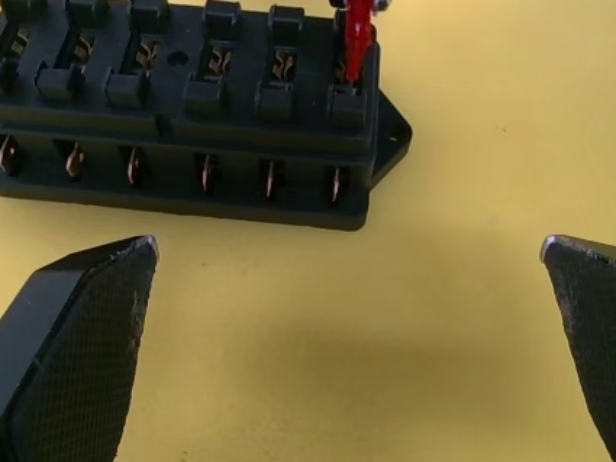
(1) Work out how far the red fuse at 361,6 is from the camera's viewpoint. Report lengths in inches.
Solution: About 4.6 inches.
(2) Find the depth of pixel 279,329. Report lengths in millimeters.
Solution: Around 139 millimeters.
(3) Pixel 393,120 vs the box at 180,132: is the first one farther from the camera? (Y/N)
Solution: Y
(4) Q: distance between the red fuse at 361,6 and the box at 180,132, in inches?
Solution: Somewhere around 1.9 inches.
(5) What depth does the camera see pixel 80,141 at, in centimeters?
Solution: 13.5 centimeters from the camera.
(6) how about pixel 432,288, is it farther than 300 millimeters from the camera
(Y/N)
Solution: N
